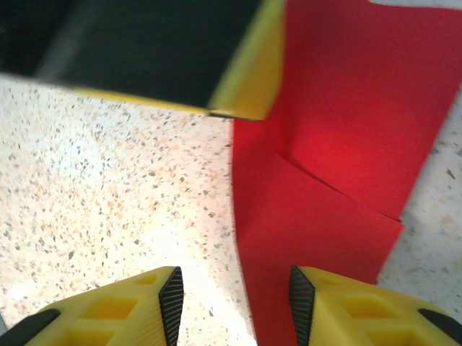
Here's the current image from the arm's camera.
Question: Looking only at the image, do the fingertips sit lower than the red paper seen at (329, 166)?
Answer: Yes.

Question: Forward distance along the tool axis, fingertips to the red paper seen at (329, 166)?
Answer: Looking down the gripper's axis, the fingertips are behind the red paper seen at (329, 166) by 45 millimeters.

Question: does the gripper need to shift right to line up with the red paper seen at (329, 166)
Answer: Yes.

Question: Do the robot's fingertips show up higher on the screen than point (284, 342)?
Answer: Yes.

